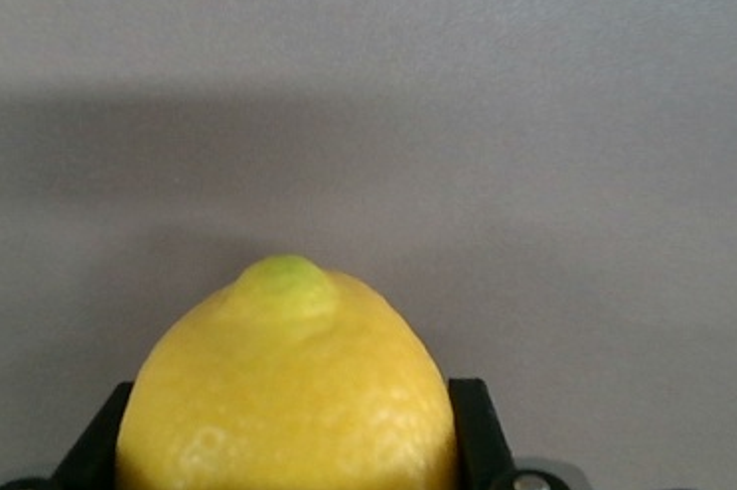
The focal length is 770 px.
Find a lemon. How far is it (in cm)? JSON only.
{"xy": [287, 447], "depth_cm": 11.4}
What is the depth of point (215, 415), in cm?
11.8
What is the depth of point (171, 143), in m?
0.197
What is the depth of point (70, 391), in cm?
20.5
